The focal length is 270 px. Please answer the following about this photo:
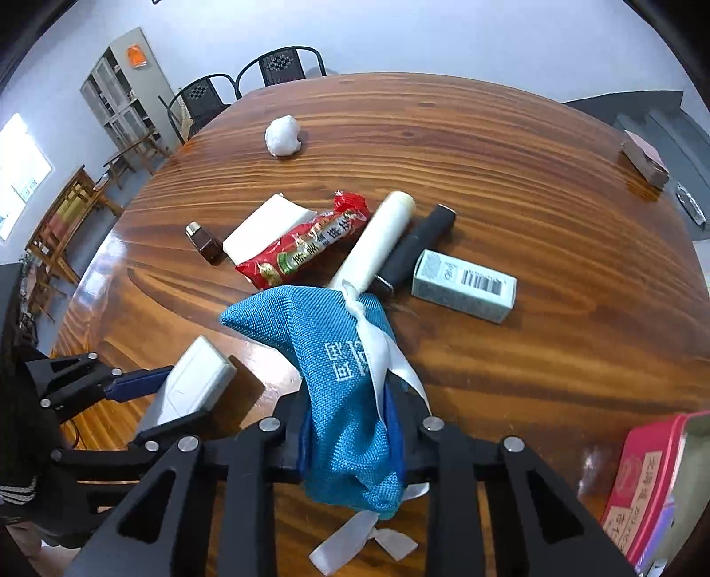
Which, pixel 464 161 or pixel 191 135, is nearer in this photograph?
pixel 464 161

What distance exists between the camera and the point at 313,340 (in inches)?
4.28

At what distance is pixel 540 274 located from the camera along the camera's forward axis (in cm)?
17.2

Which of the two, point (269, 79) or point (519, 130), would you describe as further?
point (269, 79)

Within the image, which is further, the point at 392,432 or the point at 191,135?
the point at 191,135

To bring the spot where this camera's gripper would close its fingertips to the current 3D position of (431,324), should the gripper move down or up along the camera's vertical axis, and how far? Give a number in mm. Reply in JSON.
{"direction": "up", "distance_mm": 23}

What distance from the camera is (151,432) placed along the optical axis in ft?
0.352

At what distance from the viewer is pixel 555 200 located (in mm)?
202

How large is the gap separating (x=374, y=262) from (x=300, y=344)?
0.092 meters

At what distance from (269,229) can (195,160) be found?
32.1 centimetres

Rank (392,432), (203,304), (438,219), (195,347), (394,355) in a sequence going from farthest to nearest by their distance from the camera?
(203,304)
(438,219)
(195,347)
(394,355)
(392,432)

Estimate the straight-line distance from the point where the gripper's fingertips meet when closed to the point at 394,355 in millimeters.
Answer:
24

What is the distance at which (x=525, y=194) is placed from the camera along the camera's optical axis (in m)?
0.211

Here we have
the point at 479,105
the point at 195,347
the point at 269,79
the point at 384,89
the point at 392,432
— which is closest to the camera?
the point at 392,432

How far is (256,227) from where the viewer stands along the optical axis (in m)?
0.219

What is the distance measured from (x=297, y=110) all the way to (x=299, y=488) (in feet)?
1.700

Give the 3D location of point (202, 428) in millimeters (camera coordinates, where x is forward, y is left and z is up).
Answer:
(138, 91, -77)

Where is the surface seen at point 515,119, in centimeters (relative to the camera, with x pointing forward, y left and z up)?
(28.3, -24.9, 27.5)

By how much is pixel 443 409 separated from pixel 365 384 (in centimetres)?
7.0

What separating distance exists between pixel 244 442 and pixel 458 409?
12.3cm

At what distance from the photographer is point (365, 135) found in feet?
0.972

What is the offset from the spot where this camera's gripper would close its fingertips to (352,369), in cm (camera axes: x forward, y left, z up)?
(-2.3, 0.0, 1.0)

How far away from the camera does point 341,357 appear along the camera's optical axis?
0.356 feet

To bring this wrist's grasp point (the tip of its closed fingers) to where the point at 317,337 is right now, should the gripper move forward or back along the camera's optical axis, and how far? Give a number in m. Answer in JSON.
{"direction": "back", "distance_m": 0.019}

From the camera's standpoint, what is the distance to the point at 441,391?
5.94 inches

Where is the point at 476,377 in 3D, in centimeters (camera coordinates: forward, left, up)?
(15.0, -7.8, -4.6)

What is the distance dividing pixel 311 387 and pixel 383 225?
13.1cm
